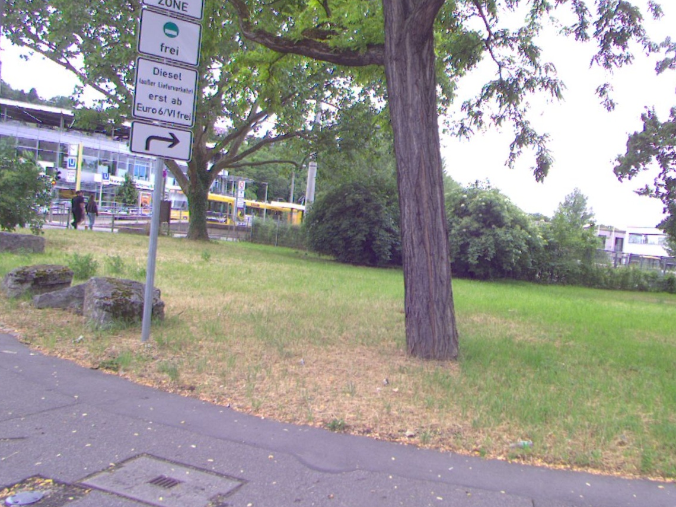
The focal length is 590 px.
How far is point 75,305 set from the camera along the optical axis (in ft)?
26.7

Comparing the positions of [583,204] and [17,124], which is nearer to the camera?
[583,204]

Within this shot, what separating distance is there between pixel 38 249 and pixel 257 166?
45.3ft

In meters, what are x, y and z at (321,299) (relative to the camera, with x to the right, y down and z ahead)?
(-0.28, 0.82, 10.97)

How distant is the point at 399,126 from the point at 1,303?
224 inches

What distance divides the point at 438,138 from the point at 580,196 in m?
66.2

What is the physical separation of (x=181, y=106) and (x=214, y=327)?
250 cm

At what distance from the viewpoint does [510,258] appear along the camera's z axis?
73.0 ft

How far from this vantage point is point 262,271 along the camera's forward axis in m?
15.9

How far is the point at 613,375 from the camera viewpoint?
6.69 meters

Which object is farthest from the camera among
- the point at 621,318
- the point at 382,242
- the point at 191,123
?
the point at 382,242

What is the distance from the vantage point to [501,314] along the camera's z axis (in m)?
11.2

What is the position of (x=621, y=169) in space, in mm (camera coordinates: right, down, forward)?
(12409, -3583, 24290)

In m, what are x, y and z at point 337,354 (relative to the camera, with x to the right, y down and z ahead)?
(0.00, 1.10, 6.63)

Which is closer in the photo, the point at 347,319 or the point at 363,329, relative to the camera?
the point at 363,329

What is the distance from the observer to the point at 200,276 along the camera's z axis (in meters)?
13.3

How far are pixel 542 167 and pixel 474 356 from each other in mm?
5394

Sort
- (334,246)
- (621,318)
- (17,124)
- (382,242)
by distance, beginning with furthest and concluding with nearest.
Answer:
(17,124) → (334,246) → (382,242) → (621,318)

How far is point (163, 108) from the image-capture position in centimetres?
642

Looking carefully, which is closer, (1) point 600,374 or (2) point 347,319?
(1) point 600,374

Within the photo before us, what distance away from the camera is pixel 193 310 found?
8.91m

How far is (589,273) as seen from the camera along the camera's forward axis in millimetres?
27466

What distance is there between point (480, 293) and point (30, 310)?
11679 mm
